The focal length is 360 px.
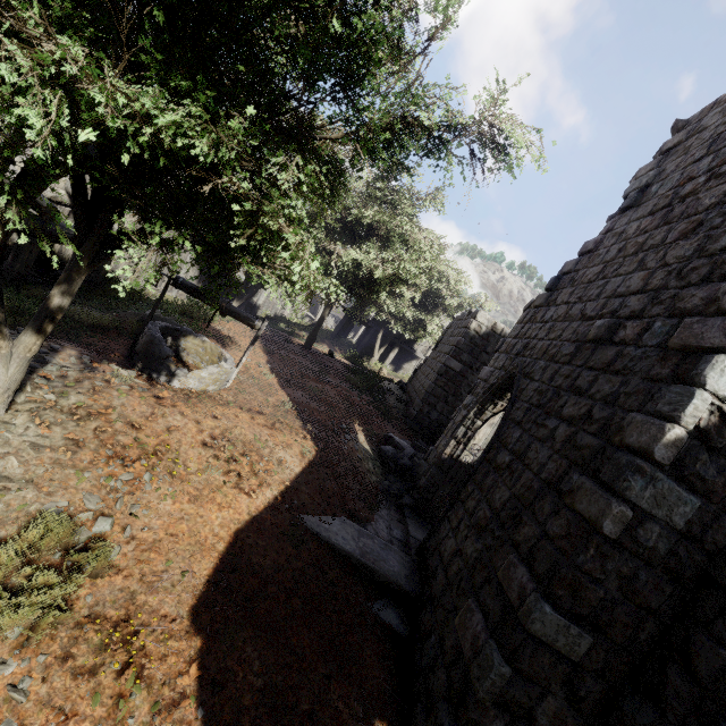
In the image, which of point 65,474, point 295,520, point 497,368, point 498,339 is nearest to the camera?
point 65,474

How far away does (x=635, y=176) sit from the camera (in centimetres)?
740

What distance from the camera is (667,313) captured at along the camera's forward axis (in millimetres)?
4359

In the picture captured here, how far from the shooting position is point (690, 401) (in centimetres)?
338

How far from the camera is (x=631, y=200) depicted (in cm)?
688

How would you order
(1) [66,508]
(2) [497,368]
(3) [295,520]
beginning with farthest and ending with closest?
(2) [497,368]
(3) [295,520]
(1) [66,508]

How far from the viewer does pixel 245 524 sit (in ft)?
17.0

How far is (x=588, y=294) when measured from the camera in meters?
6.50

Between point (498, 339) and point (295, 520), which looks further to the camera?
point (498, 339)

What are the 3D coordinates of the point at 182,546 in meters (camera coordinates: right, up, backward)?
(-2.21, -2.24, -4.43)

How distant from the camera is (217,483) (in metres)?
5.47

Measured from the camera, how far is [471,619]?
4348 mm

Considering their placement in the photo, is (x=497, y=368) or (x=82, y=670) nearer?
(x=82, y=670)

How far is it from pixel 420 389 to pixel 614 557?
1203cm

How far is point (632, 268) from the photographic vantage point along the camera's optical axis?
18.5ft

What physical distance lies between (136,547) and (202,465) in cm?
149

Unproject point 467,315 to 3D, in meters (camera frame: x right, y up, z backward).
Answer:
(4.37, 1.96, -15.12)

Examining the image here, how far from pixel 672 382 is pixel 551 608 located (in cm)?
258

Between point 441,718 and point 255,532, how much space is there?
3.03 m

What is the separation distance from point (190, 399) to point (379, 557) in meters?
4.47

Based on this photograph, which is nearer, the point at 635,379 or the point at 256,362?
the point at 635,379

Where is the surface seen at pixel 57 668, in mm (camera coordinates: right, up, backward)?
(-2568, -2568, -3049)

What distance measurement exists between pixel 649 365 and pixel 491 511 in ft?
9.31
